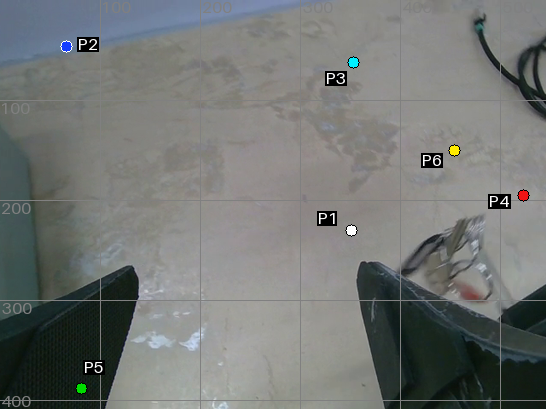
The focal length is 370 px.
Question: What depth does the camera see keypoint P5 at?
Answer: Somewhere near 0.094 metres.

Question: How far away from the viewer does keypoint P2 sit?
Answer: 0.558 metres, roughly.

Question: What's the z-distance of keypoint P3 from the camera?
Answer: Roughly 0.523 metres from the viewpoint.

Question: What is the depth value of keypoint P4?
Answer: Roughly 0.420 metres.

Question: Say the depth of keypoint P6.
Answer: Estimated at 0.450 metres.

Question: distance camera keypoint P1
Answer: Estimated at 0.406 metres.

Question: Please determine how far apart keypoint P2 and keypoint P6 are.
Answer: That's roughly 0.578 metres.

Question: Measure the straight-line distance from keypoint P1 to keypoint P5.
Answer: I'd say 0.341 metres.

